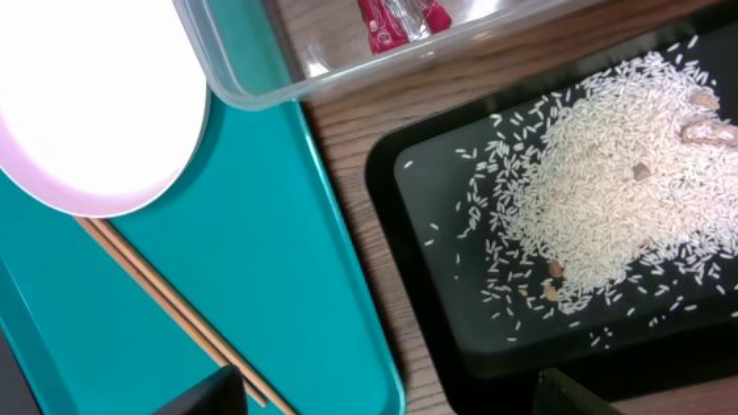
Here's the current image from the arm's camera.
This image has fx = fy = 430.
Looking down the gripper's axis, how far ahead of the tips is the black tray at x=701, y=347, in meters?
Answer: Roughly 0.14 meters
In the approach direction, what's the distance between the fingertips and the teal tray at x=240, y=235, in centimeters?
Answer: Roughly 20 centimeters
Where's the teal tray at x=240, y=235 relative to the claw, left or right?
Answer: Left
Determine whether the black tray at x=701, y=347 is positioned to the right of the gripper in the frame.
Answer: Yes
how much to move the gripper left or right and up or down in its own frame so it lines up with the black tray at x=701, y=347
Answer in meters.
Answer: Right by 0.19 meters, down by 0.10 meters
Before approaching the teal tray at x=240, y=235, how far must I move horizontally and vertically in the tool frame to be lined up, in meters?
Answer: Left by 0.11 meters, down by 0.05 meters
